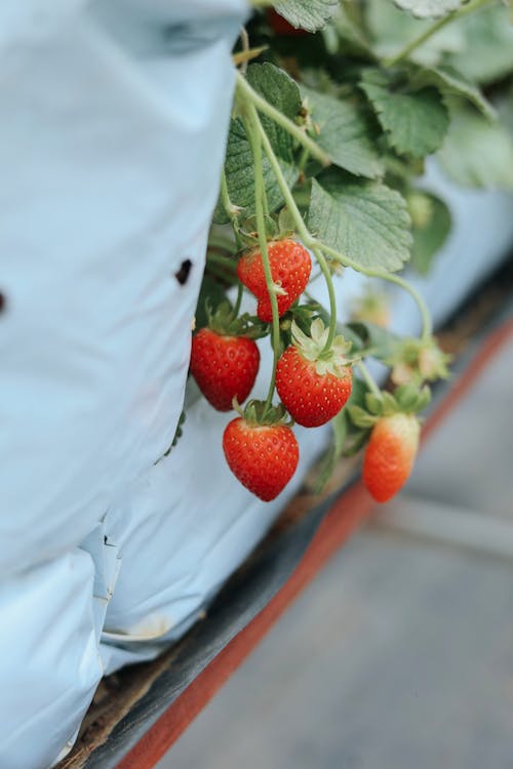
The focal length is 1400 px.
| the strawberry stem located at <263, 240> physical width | 0.2 centimeters |
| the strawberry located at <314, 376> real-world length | 4.1 centimeters |
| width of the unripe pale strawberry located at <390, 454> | 2.1 centimeters |
